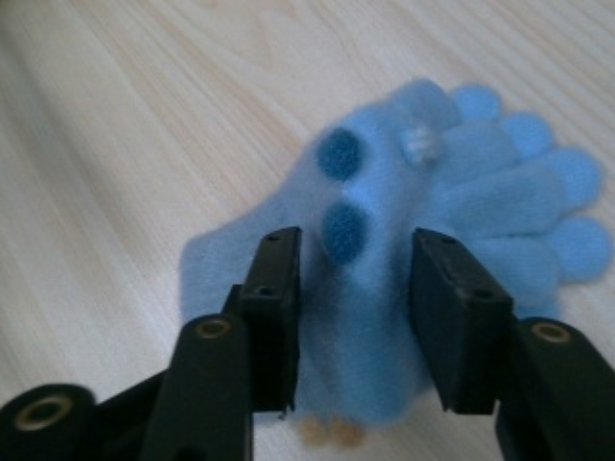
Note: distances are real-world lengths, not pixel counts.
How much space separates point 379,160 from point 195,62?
10.1 cm

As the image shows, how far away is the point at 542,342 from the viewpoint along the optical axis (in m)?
0.06

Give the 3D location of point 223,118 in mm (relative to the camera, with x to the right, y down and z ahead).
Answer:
(-33, -45, 168)

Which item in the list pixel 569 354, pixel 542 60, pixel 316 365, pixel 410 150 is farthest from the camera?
pixel 542 60

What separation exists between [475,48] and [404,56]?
0.03 m

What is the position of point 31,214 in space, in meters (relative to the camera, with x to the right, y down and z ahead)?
(-0.115, -0.007, 0.175)

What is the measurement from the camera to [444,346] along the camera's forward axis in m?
0.08

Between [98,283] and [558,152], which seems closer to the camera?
[558,152]

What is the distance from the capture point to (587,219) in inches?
5.05

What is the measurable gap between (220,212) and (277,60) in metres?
0.07

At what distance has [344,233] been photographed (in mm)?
101

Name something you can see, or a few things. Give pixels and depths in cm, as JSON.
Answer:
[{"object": "fuzzy light blue glove", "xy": [446, 193], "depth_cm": 12.7}]

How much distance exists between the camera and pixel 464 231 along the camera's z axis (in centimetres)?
11.5

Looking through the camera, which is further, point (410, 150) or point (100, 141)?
point (100, 141)

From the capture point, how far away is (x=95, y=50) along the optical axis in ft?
0.62

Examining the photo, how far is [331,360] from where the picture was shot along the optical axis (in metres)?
0.11

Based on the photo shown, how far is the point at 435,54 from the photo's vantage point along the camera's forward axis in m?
0.16

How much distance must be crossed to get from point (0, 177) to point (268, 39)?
0.13m
